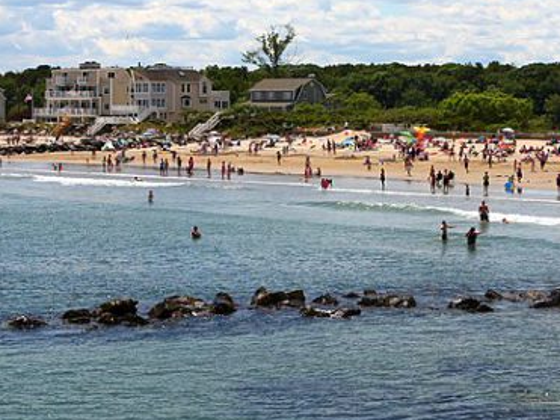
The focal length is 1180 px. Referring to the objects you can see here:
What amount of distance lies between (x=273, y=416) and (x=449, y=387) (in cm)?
411

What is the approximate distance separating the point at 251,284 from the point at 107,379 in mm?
14808

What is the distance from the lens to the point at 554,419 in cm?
2183

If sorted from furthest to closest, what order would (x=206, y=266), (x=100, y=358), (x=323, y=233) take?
(x=323, y=233) → (x=206, y=266) → (x=100, y=358)

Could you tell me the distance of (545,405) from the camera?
2284 cm

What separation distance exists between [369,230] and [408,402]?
34.4 meters

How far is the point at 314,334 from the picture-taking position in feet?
102

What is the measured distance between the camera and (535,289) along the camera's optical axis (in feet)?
126

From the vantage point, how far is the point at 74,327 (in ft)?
108

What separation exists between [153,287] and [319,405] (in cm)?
1767

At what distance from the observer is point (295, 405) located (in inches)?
926

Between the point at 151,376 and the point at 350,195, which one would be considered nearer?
the point at 151,376

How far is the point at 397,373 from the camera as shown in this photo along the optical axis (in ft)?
85.9

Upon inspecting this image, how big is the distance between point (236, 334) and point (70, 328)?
4.64 meters

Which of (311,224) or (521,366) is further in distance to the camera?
(311,224)

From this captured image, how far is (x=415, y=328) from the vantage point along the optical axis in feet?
104

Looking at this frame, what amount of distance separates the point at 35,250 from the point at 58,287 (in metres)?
10.9

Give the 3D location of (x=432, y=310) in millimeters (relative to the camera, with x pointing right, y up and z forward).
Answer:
(4501, -2953, 34651)

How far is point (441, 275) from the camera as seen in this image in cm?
4186

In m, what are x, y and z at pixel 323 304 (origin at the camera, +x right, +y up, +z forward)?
(1.34, -2.82, 35.65)

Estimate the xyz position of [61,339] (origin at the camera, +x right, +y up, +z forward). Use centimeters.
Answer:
(-556, -328, 3108)

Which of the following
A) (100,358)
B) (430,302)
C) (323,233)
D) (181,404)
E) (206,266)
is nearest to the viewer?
(181,404)

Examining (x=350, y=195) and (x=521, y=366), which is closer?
(x=521, y=366)
